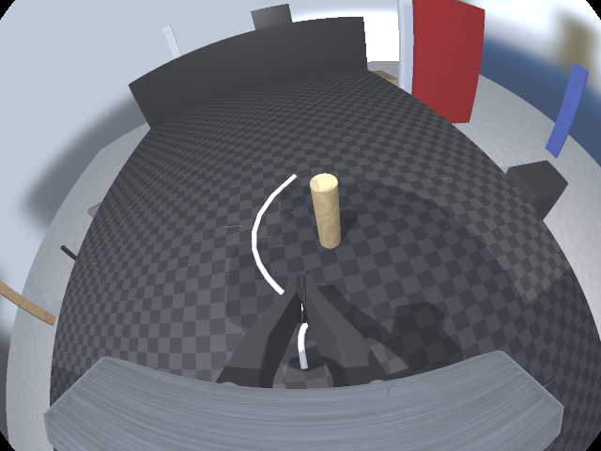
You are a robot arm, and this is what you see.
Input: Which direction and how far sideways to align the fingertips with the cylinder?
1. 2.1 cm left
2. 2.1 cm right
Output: 2
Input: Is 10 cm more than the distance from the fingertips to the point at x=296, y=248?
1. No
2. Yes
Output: 2
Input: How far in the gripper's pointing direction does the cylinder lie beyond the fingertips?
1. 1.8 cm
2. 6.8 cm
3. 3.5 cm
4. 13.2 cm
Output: 3
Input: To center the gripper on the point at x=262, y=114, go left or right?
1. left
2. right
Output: 1
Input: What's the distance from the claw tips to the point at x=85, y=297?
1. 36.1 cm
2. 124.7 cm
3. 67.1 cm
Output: 1
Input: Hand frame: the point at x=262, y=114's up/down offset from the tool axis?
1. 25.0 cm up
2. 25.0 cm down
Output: 1
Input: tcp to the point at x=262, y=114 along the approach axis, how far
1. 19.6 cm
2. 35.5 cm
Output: 2
